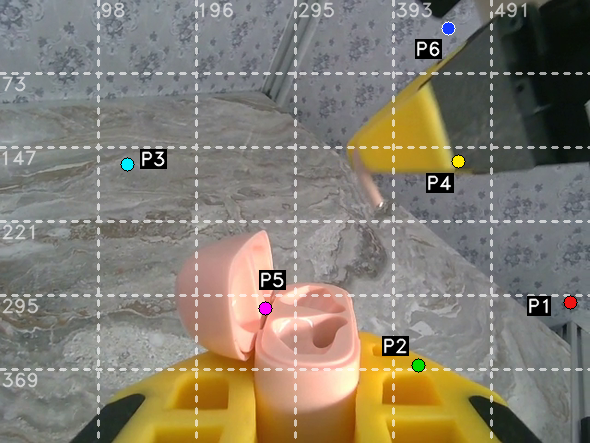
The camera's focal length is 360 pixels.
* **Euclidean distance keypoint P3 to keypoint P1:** 71.5 cm.
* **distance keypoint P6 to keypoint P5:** 66.2 cm.
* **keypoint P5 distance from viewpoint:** 7.1 cm.
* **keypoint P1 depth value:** 60.3 cm.
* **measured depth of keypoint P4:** 12.6 cm.
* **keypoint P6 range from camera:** 58.3 cm.
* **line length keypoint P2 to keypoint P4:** 8.5 cm.
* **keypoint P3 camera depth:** 42.2 cm.
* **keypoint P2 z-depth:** 6.5 cm.
